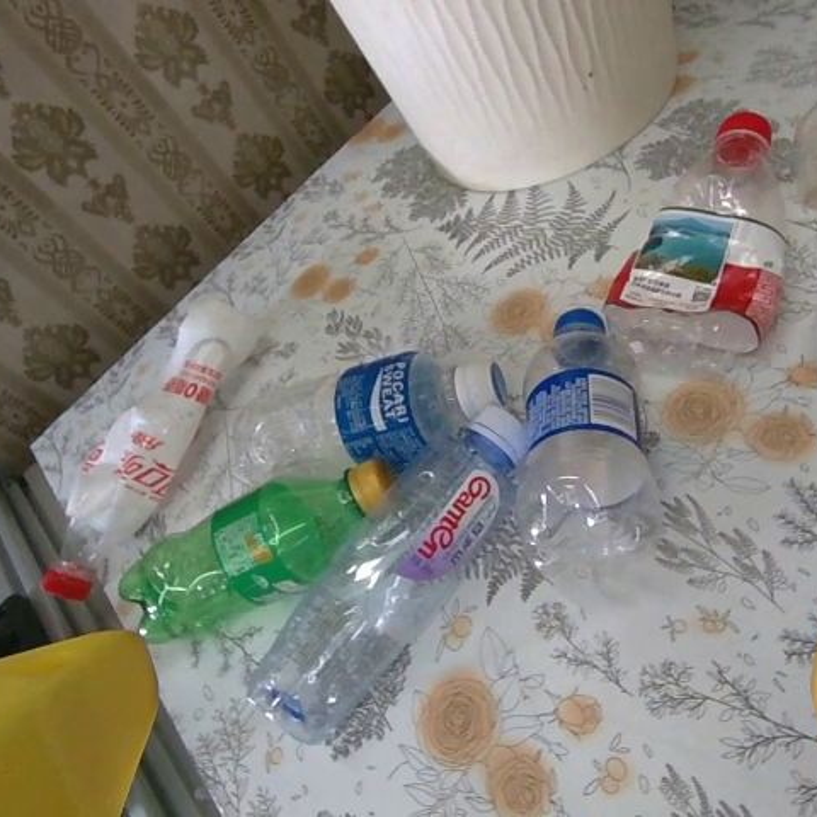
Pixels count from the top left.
### If the blue-labelled bottle at (382,409) were moved halfway toward the white red-labelled bottle at (697,297), would it then be right of the white red-labelled bottle at (697,297) in the camera's view?
No

### Were the blue-labelled bottle at (382,409) and the white red-labelled bottle at (697,297) swapped, would the camera then see the white red-labelled bottle at (697,297) to the left or right of the blue-labelled bottle at (382,409)?
Left

